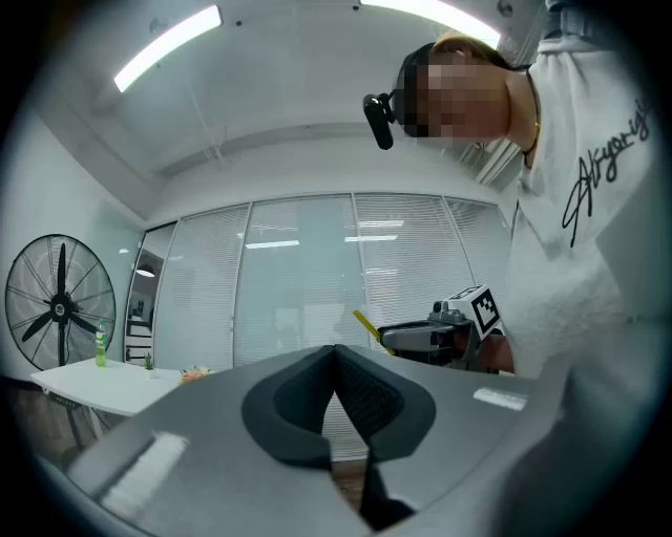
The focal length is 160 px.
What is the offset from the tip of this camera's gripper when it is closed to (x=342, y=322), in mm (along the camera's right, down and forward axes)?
(38, 364, 1059)

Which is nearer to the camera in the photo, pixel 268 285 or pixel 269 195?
pixel 268 285

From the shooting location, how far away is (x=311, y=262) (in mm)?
1339

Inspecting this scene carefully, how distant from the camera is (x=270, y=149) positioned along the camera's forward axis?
77.03 inches

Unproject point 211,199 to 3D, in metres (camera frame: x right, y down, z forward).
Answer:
(-1.603, -0.876, 1.627)

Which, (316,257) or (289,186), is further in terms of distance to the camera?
(289,186)

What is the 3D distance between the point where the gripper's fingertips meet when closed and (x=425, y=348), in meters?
0.152

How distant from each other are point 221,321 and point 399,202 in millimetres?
2102

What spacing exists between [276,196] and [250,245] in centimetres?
62.9

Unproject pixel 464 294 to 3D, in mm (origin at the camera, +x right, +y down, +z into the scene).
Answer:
(216, 44, 223)

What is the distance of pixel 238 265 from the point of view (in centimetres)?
132.5

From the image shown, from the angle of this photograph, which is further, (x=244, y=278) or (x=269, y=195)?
(x=269, y=195)

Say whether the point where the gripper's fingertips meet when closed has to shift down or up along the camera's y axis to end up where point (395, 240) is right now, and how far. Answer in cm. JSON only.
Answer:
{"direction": "up", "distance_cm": 31.0}

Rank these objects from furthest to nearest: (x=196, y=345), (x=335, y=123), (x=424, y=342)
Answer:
(x=335, y=123) > (x=196, y=345) > (x=424, y=342)

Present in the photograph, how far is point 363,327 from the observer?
1.152 meters

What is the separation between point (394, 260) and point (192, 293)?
196.4 cm

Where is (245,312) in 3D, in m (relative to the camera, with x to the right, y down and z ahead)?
(-0.761, 0.368, 1.186)

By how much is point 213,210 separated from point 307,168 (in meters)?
1.255

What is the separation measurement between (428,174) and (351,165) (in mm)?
1066

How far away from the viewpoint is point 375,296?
4.068 ft

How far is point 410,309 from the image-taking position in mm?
1200

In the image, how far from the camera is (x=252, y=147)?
6.416ft

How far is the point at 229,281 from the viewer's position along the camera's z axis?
4.203 feet

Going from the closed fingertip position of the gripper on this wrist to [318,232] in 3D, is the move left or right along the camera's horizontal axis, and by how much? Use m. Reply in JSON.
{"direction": "left", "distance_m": 0.176}

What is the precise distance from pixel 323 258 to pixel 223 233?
3.780ft

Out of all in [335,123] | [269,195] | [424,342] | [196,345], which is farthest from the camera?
[335,123]

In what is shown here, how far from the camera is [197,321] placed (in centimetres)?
114.7
